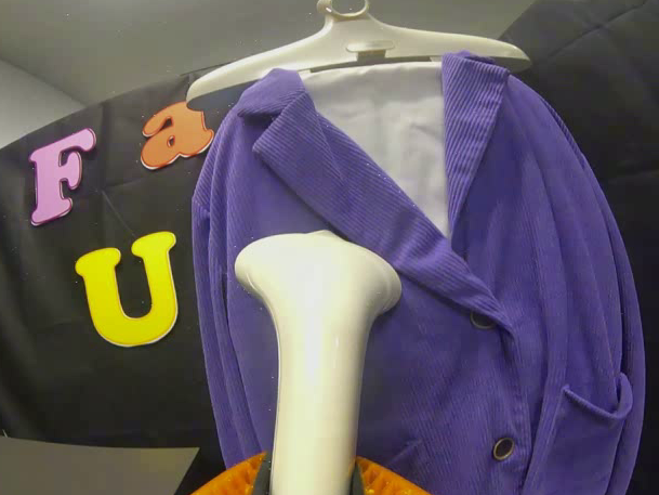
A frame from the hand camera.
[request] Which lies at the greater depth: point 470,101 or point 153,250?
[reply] point 153,250
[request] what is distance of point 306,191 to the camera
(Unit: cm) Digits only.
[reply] 24.1
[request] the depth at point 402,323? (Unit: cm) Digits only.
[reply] 23.8
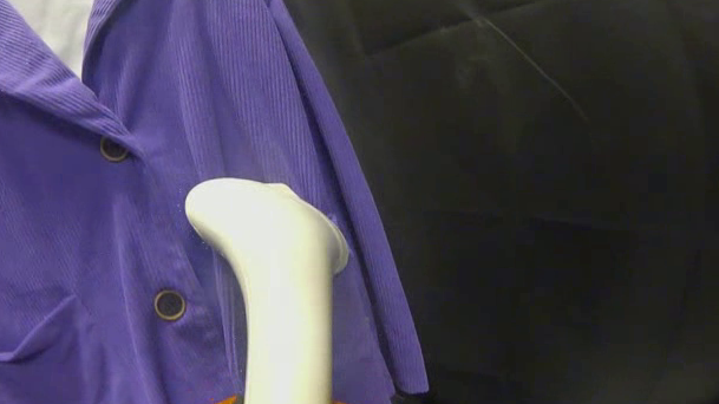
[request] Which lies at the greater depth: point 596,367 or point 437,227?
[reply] point 437,227
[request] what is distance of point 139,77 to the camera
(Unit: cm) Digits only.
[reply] 22.6
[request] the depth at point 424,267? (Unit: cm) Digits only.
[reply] 80.5
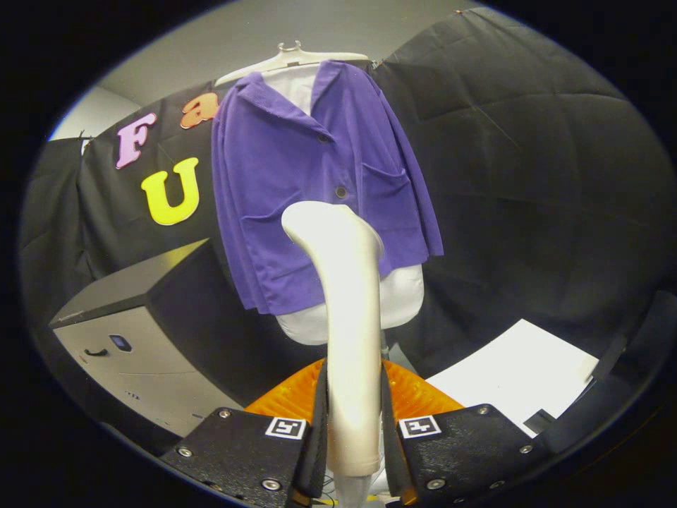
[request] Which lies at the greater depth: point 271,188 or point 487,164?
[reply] point 487,164
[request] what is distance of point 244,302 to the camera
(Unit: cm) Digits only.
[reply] 49.3
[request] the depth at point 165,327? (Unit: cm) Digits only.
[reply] 21.5
